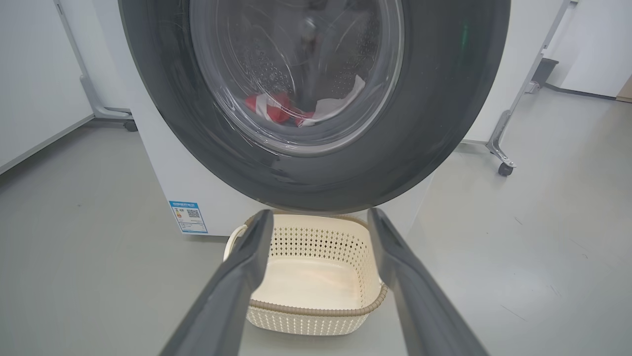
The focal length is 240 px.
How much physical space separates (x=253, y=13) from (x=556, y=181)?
4.440ft

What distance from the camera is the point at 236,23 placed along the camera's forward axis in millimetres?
374

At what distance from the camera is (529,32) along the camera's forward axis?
2.640ft

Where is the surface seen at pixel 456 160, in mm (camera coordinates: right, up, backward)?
(636, 139, -1086)

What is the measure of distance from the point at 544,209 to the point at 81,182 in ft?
5.287

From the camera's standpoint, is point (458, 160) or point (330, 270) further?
point (458, 160)

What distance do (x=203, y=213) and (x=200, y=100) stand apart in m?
0.273

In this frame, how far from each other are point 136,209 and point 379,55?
748 millimetres

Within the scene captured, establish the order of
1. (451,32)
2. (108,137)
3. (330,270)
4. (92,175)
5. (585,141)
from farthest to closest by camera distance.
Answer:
(585,141)
(108,137)
(92,175)
(330,270)
(451,32)

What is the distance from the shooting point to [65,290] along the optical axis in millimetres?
480

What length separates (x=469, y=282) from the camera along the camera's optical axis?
23.13 inches

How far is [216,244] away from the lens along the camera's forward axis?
2.010 feet

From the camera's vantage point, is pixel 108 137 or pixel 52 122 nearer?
pixel 52 122

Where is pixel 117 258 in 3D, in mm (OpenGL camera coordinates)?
(-475, -161, -553)

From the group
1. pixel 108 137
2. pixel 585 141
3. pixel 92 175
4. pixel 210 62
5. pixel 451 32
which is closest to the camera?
pixel 451 32

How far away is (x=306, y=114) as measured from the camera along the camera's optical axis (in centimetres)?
46.3

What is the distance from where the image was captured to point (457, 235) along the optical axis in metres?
0.716

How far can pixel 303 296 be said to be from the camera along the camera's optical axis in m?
0.517

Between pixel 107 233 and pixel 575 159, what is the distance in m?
2.046

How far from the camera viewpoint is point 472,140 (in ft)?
3.591

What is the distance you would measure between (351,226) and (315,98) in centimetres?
27.6

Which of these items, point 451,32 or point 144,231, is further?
point 144,231

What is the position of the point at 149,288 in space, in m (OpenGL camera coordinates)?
(-0.361, -0.210, -0.506)
